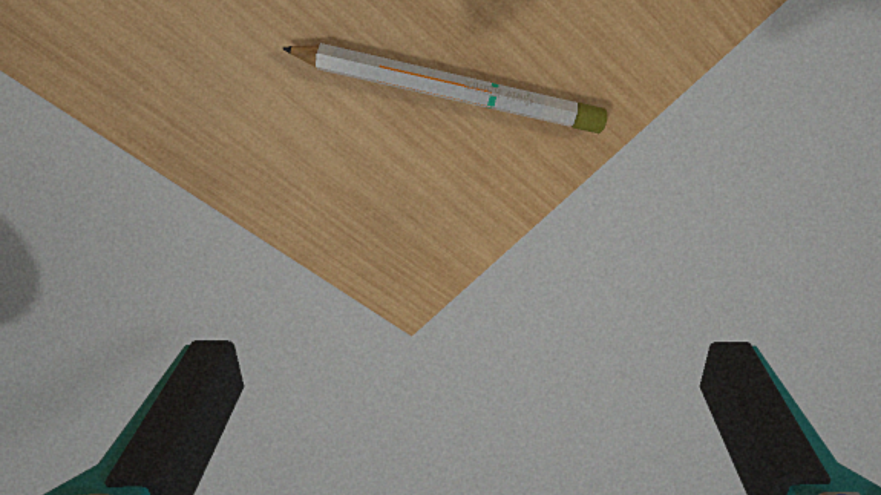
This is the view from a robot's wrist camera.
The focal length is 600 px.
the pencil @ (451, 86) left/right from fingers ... Left by 10 millimeters.
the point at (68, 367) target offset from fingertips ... Left by 223 millimeters, down by 140 millimeters and forward by 152 millimeters.
